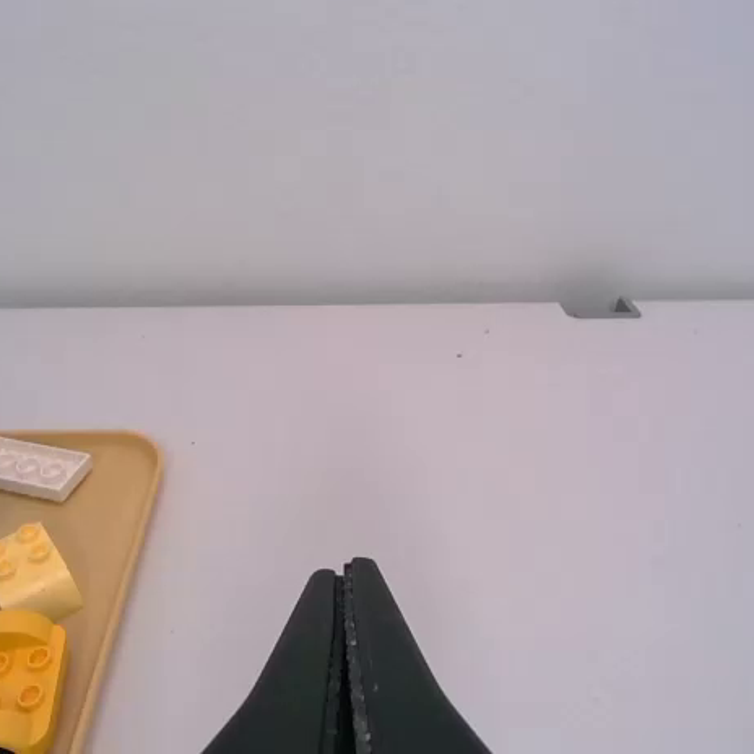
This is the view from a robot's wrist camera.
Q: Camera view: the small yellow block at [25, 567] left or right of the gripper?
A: Left.
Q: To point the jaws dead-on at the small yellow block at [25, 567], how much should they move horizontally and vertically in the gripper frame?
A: Left by 5.9 inches and down by 5.7 inches.
